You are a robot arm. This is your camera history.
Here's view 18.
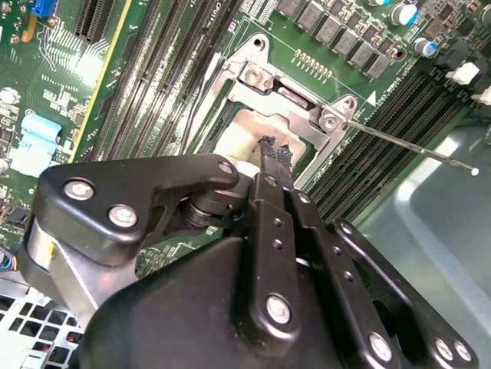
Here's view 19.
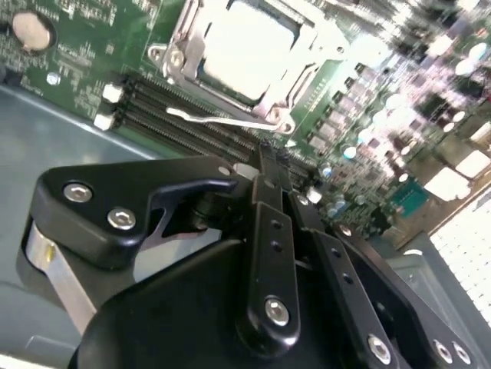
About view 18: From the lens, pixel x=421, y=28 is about 5.6 inches away.
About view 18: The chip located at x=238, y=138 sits 6.2 inches from the camera.
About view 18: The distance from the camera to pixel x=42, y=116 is 6.1 inches.
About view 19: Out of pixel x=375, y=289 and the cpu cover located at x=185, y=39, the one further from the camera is the cpu cover located at x=185, y=39.
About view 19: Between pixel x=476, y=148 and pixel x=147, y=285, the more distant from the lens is pixel x=476, y=148.
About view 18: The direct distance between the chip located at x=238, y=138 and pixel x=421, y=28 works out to 3.9 inches.
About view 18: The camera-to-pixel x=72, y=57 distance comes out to 5.5 inches.
